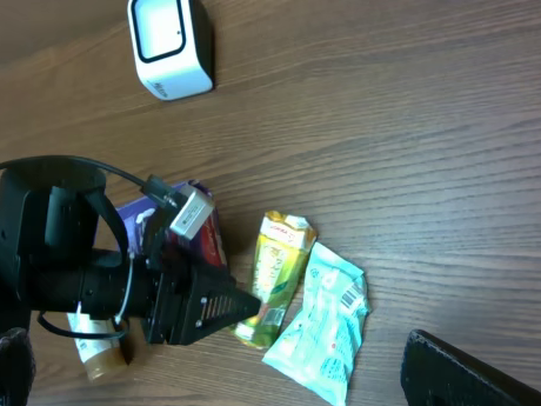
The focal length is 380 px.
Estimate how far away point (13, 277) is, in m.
0.263
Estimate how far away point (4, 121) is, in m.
0.724
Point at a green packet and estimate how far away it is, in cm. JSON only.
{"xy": [287, 233], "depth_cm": 38.0}
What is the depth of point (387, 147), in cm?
38.8
